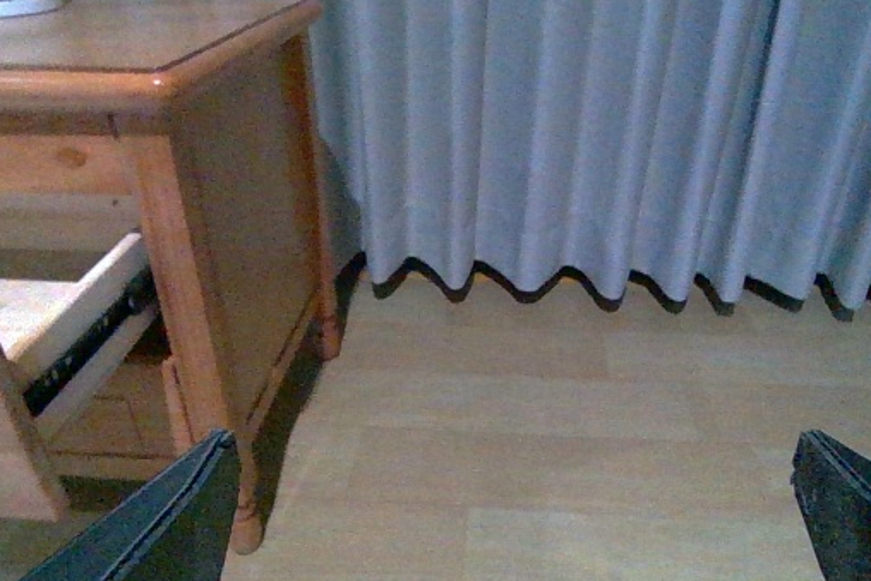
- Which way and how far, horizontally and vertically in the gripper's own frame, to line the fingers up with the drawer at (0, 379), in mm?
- left 258 mm; down 152 mm
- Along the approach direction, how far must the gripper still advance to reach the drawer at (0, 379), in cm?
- approx. 22.2 cm
